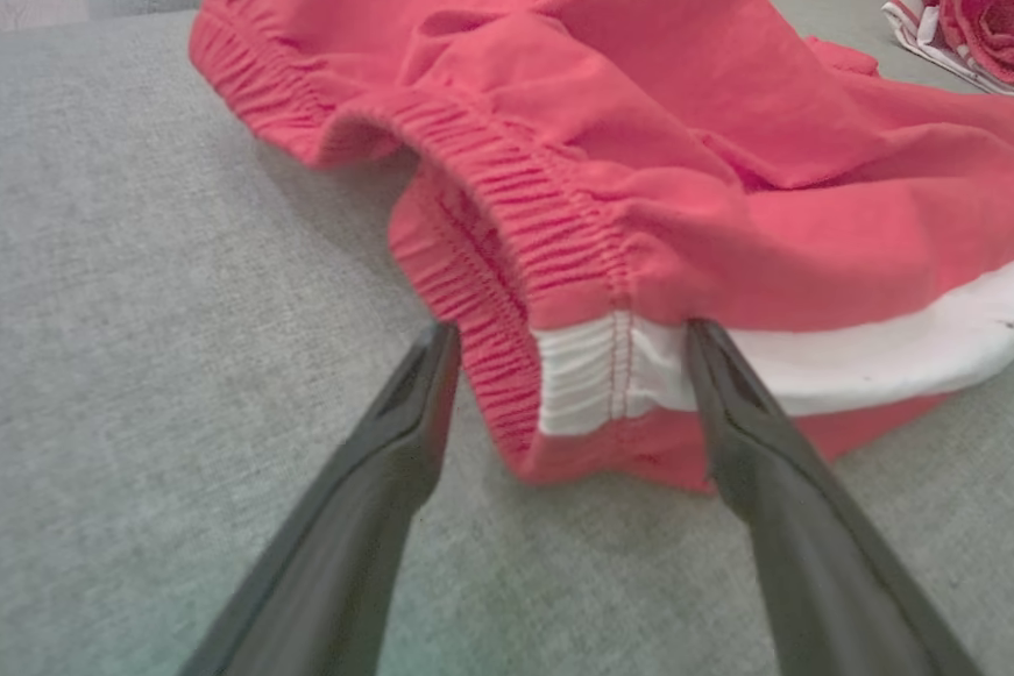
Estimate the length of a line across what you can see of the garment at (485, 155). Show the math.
Actual size ≈ 21.6 cm
Edge pixels: (196, 19), (970, 383)
Size in pixels = sqrt((970 - 196)^2 + (383 - 19)^2) = 855 px
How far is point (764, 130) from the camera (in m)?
0.181
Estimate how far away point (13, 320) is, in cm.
11.6
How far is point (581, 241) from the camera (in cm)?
9.5
